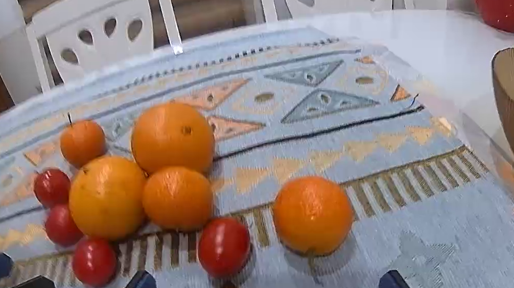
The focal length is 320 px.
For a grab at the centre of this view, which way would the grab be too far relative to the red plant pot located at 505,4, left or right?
Left.
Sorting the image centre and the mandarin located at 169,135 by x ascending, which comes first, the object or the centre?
The object.
